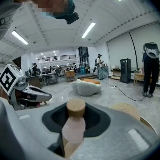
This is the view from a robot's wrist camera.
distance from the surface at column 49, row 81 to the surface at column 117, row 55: 5.0 m.
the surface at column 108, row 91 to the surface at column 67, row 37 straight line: 3.6 m.
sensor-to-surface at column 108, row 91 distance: 1.4 m.
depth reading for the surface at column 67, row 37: 2.3 m.
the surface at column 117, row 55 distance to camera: 2.4 m.
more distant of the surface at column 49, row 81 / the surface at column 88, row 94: The surface at column 49, row 81.
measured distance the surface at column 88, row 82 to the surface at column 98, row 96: 0.5 m.
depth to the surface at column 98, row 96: 1.2 m.
